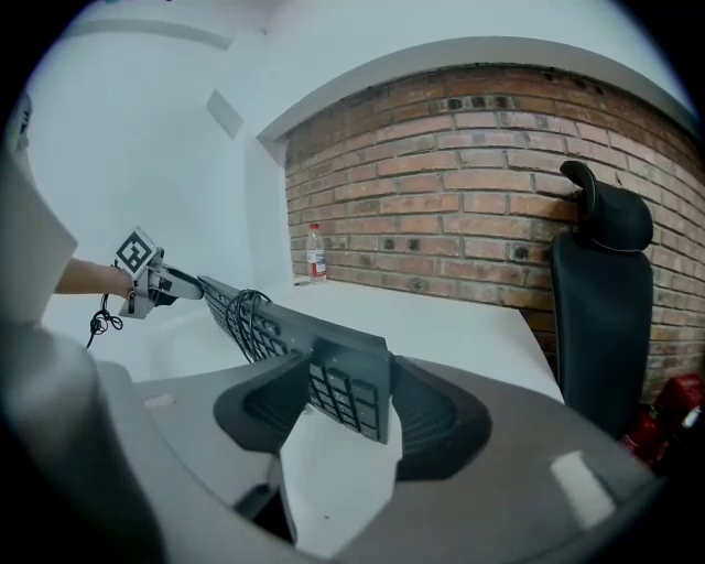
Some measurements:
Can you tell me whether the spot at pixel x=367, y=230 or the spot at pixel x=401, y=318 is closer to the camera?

the spot at pixel x=401, y=318

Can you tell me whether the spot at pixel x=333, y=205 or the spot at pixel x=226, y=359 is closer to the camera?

the spot at pixel x=226, y=359

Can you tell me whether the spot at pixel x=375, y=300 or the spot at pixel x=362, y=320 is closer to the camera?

the spot at pixel x=362, y=320

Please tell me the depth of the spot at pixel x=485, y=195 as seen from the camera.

32.5 centimetres

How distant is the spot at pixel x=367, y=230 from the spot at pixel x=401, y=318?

30.7 centimetres

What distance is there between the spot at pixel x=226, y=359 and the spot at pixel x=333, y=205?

55.6 centimetres

